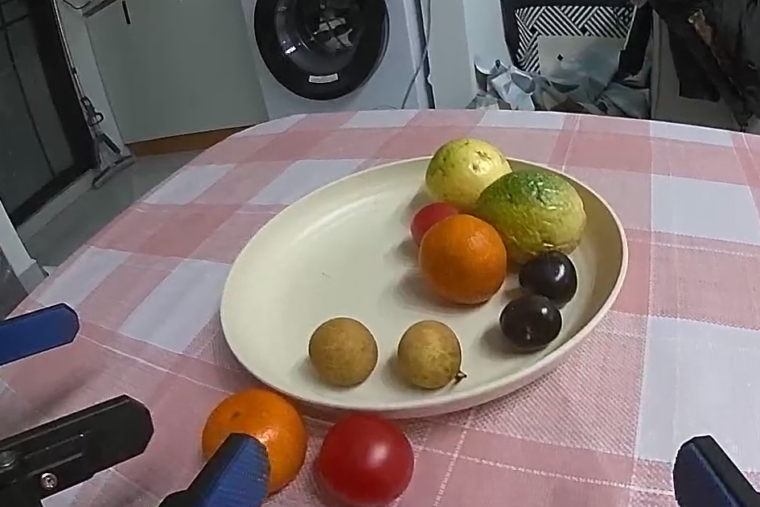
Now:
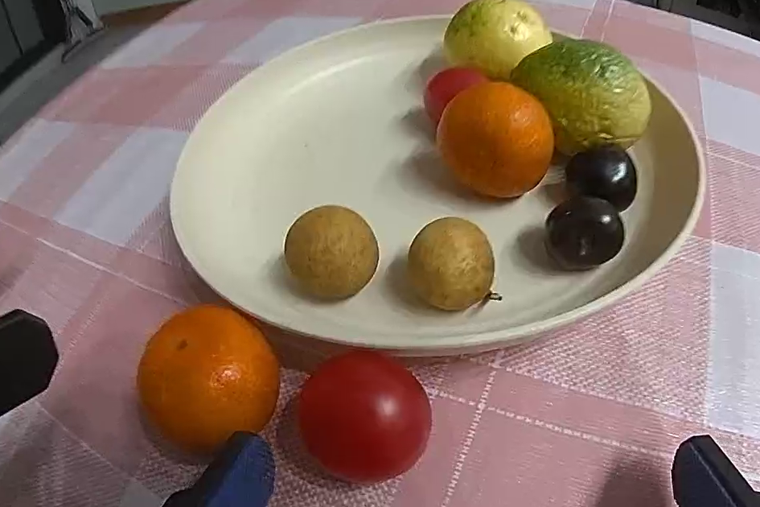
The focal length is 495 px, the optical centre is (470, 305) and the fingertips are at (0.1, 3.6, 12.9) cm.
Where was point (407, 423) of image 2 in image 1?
[395, 462]
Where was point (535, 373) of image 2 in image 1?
[496, 430]
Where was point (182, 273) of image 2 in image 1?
[231, 373]
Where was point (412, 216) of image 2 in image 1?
[402, 322]
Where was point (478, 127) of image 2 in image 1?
[446, 251]
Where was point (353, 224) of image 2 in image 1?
[357, 330]
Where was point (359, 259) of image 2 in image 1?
[361, 354]
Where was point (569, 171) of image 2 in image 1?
[522, 276]
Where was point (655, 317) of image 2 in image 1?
[595, 382]
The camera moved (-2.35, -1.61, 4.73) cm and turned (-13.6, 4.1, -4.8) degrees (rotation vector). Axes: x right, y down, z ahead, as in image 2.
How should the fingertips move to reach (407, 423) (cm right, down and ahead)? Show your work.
Same point in image 1: (395, 462)
Lens distortion: small
Without the rotation = (395, 462) rotated by (13.6, -4.1, 4.8) degrees = (355, 333)
Parallax in y = 333 - 423 = -90 px
Pixels from centre = 333 - 305 = 28 px
Depth = (focal length * move down - pixels from centre * move ahead) / parallax = (495 * (-1.61) - 28 * 4.73) / (-90) = (-796.95 - 132.44) / (-90) = -929.39 / (-90) = 10.3 cm
Right of the camera = (x - centre x) * depth / focal length = (407 - 470) * 10.3 / 495 = -1.3 cm
Down from the camera = (y - centre y) * depth / focal length = (423 - 305) * 10.3 / 495 = 2.5 cm
Offset = (right, down, depth) - fingertips = (-1.3, 2.5, 10.3) - (0.1, 3.6, 12.9) = (-1.4, -1.1, -2.6) cm
Would the fingertips close on that exact spot? maybe
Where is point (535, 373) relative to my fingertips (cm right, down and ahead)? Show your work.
Same point in image 1: (496, 430)
Lens distortion: small
Without the rotation = (496, 430) rotated by (13.6, -4.1, 4.8) degrees = (455, 310)
Parallax in x = 455 - 535 = -80 px
Pixels from centre = 455 - 470 = -15 px
Depth = (focal length * move right - pixels from centre * move ahead) / parallax = (495 * (-2.35) - (-15) * 4.73) / (-80) = (-1163.25 - (-70.95)) / (-80) = -1092.3 / (-80) = 13.7 cm
Right of the camera = (x - centre x) * depth / focal length = (535 - 470) * 13.7 / 495 = 1.8 cm
Down from the camera = (y - centre y) * depth / focal length = (373 - 305) * 13.7 / 495 = 1.9 cm
Offset = (right, down, depth) - fingertips = (1.8, 1.9, 13.7) - (0.1, 3.6, 12.9) = (1.7, -1.7, 0.8) cm
Would the fingertips close on that exact spot? maybe
